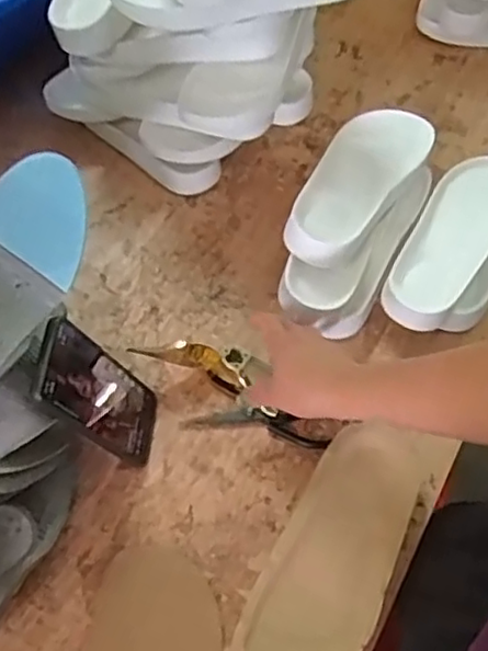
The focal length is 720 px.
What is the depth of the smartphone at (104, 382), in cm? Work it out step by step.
Edge pixels: (41, 346), (151, 442)
Real span across the line of sight ≈ 12.9 cm
Span in pixels = √((151 − 41)² + (442 − 346)²) = 146 px
Distance from the camera = focal length × real span ÷ span in pixels = 720 × 12.9 ÷ 146 = 63.6 cm
